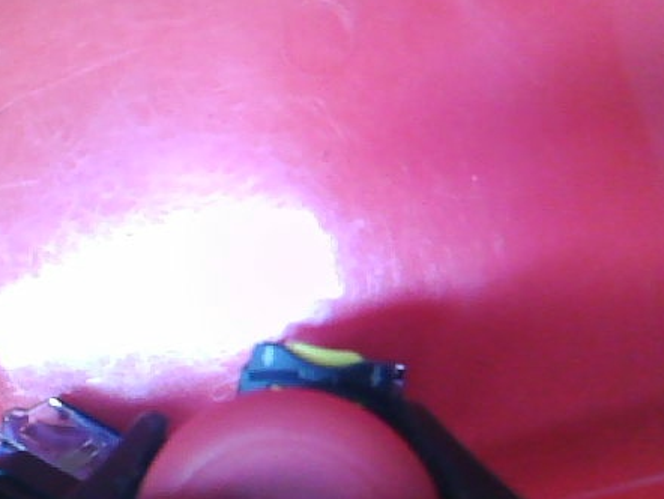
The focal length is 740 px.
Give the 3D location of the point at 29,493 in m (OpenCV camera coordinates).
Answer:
(-0.056, 0.045, 0.133)

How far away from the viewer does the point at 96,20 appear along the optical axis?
0.544 ft

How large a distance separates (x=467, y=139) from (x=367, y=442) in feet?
0.29

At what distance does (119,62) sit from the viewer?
0.543 ft

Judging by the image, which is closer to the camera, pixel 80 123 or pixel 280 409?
pixel 280 409

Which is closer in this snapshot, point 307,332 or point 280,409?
point 280,409

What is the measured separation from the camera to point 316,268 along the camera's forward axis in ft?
0.53

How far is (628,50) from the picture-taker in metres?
0.15

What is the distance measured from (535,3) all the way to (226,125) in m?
0.07

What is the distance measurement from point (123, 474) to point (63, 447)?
0.08m

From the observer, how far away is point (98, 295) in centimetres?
16.7

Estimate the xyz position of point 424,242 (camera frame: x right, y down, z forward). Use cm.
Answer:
(1.9, -0.1, 15.9)

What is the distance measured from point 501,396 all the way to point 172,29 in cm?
10.7

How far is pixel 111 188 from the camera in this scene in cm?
16.6

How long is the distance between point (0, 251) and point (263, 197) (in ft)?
0.21

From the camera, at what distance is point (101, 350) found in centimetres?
16.7

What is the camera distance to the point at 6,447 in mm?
157

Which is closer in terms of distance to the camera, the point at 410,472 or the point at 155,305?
the point at 410,472

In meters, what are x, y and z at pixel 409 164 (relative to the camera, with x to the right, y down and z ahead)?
(0.016, -0.018, 0.159)

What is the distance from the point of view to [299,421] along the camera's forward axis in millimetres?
84

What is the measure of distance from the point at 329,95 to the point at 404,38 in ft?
0.06
